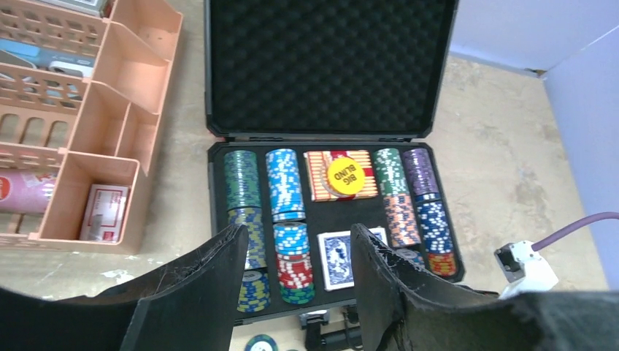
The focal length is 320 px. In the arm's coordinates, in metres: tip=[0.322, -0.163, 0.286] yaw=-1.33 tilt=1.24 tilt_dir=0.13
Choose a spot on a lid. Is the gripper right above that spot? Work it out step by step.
Lid: at (325, 66)
Where the gripper would land: (236, 278)
Error right in the image ≈ 0.079 m
Error up in the image ≈ 0.262 m
Image right, in the arm's axes = (cos(yaw), sin(yaw)) = (cos(-1.33), sin(-1.33)) = (0.238, -0.971)
Image up, in the arm's axes = (-sin(yaw), cos(yaw)) = (0.971, 0.238)
Move = error right * image right + error up * image up = 0.079 * (0.238, -0.971) + 0.262 * (0.971, 0.238) = (0.273, -0.014) m
Target = tip + move = (0.322, -0.163) + (0.273, -0.014) = (0.595, -0.177) m
Distance to move = sqrt(0.273^2 + (-0.014)^2) = 0.273 m
Lined up (within 0.02 m)? 0.273 >= 0.02, so no
